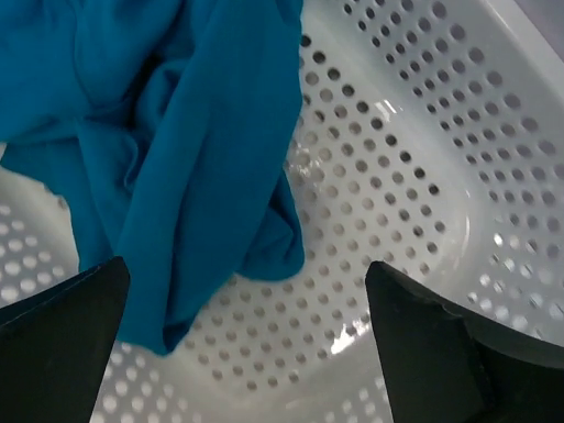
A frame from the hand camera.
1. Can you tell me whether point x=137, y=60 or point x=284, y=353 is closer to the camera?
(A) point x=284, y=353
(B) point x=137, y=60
(B)
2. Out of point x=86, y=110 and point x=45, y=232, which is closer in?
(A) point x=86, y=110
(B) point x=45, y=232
(A)
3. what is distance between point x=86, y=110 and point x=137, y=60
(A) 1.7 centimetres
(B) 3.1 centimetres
(B)
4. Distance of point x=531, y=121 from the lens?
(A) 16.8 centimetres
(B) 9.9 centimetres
(A)
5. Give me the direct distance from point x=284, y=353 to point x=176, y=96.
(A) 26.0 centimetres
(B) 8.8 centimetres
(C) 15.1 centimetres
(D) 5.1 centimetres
(C)
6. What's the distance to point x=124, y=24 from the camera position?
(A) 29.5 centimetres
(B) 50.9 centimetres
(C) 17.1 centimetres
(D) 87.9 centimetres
(C)
